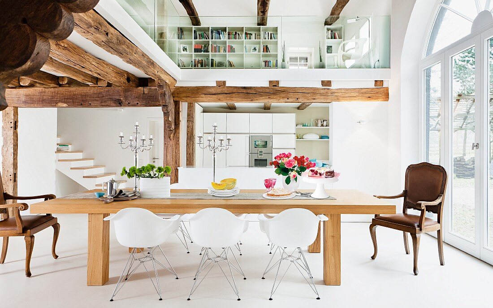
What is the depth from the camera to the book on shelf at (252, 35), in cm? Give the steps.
Edge pixels: (244, 35), (259, 36)
Physical size across the line of sight ≈ 27.2 cm
Apparent size = √((259 − 244)² + (36 − 35)²) = 15 px
Focal length ≈ 310 px
Depth = focal length × physical size / apparent size = 310 × 27.2 / 15 = 562.1 cm
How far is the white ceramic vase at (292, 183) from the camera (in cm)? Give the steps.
Edge pixels: (281, 182), (300, 182)
Physical size across the line of sight ≈ 18.7 cm
Apparent size = 300 − 281 = 19 px
Depth = focal length × physical size / apparent size = 310 × 18.7 / 19 = 305.1 cm
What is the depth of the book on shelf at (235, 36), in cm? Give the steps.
Edge pixels: (227, 36), (242, 36)
Physical size across the line of sight ≈ 26.5 cm
Apparent size = 242 − 227 = 15 px
Depth = focal length × physical size / apparent size = 310 × 26.5 / 15 = 547.7 cm
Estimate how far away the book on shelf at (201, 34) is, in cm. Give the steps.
Edge pixels: (193, 35), (208, 35)
Physical size across the line of sight ≈ 26.8 cm
Apparent size = 208 − 193 = 15 px
Depth = focal length × physical size / apparent size = 310 × 26.8 / 15 = 553.9 cm
